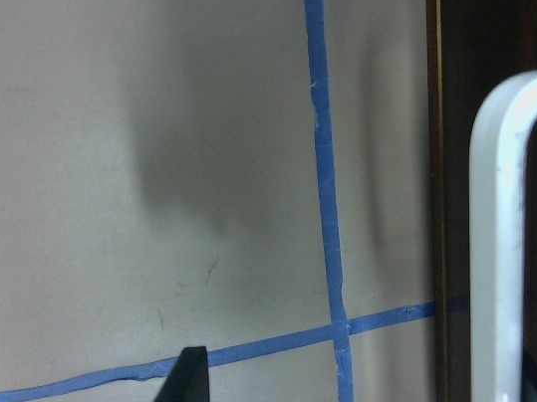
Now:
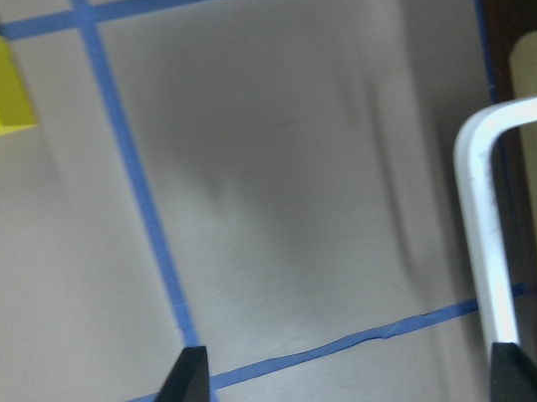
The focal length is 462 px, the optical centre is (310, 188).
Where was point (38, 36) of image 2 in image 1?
out of view
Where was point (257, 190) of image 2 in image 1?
out of view
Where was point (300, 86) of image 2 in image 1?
[49, 42]
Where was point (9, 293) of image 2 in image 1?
out of view
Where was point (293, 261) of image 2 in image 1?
[24, 270]
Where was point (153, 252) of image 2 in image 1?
out of view
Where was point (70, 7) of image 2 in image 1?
out of view
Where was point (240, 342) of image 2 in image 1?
out of view
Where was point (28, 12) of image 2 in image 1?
out of view
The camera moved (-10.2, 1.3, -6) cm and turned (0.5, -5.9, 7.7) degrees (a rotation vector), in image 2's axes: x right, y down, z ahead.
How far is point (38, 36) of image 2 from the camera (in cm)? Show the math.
In image 1: out of view, so can't triangulate
Estimated depth ≈ 26.2 cm
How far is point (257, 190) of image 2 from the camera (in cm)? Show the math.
In image 1: out of view, so can't triangulate
Estimated depth ≈ 29.6 cm
